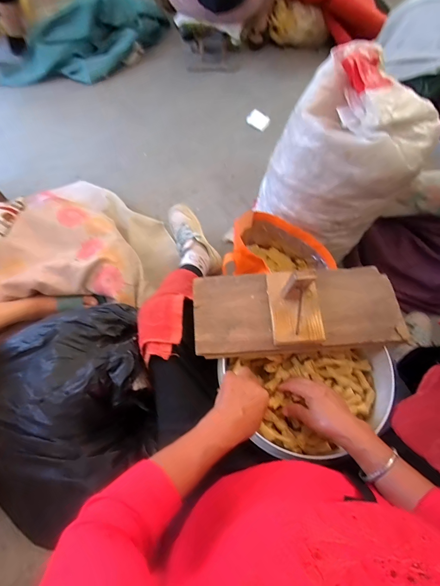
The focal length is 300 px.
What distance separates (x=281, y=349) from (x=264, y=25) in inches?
70.28

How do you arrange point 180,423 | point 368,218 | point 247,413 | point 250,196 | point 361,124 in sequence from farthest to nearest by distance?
point 250,196, point 368,218, point 361,124, point 180,423, point 247,413

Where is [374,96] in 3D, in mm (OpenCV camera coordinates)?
(293, -372, 577)

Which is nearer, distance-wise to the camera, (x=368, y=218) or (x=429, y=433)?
(x=429, y=433)

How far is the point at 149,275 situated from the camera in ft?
3.313

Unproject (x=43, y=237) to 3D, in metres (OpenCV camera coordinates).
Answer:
(-0.518, -0.164, 0.893)

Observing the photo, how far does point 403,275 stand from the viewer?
89.3 cm

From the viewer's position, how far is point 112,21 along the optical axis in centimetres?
147.8

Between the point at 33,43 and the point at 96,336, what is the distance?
66.51 inches

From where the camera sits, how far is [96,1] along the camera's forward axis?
1372mm

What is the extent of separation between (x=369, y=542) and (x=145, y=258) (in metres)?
0.903

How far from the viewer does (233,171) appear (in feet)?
3.851

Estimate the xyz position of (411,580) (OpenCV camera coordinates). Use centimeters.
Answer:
(12.9, 19.5, 20.6)

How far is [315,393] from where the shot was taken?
19.83 inches

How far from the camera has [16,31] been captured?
5.149 ft

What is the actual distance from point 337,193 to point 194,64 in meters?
1.297

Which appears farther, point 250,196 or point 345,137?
point 250,196

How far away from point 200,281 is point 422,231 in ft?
2.232

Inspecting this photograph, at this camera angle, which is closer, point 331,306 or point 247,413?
point 247,413

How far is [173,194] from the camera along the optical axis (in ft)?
3.665

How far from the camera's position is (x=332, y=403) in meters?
0.489

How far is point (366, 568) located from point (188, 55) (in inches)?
77.34

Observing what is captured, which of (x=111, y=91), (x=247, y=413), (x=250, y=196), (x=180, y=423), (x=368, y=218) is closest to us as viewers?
(x=247, y=413)
